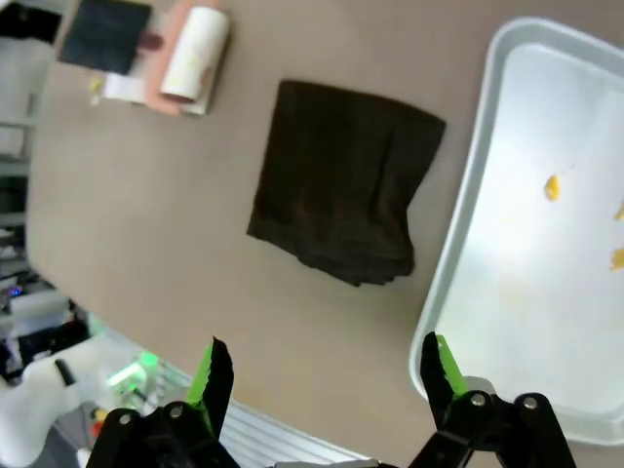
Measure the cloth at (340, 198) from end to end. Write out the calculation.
True span: about 17.0 cm
Edges: (325, 271), (364, 94)
Span in the image = sqrt((364 - 325)^2 + (271 - 94)^2) = 181 px
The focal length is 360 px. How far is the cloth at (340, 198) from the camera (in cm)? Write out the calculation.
Depth = focal length * true span / span in the image = 360 * 17.0 / 181 = 33.8 cm
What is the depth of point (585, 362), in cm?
25.2
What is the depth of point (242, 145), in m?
0.366
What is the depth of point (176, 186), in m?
0.404
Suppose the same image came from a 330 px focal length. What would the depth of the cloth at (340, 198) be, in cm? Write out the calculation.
Depth = focal length * true span / span in the image = 330 * 17.0 / 181 = 31.0 cm
